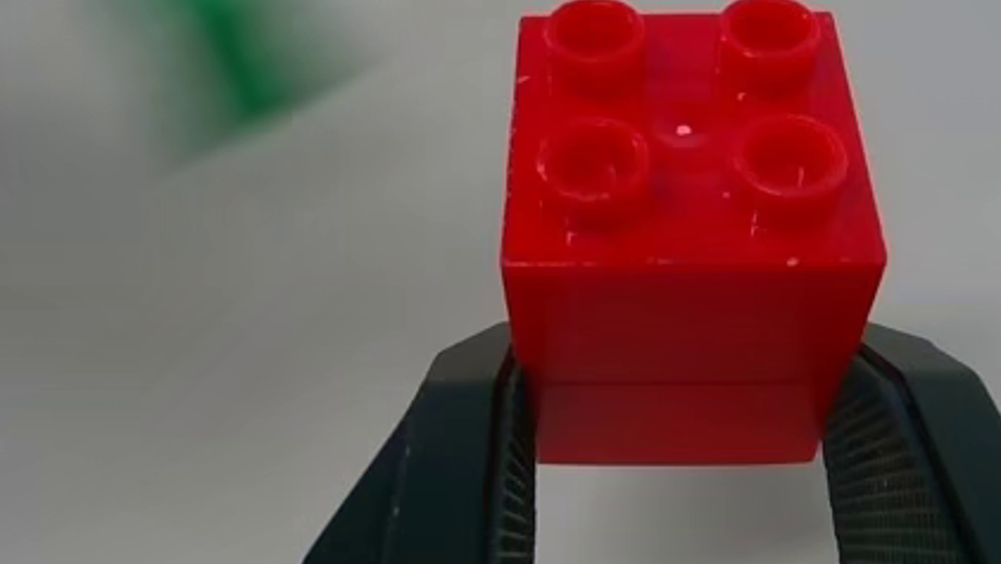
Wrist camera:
Quick check: width of the small red studded plastic cube? I need it in inches.
Answer: 1.2
What's the real length of the small red studded plastic cube, longest dimension? I need it in inches.
Answer: 1.8
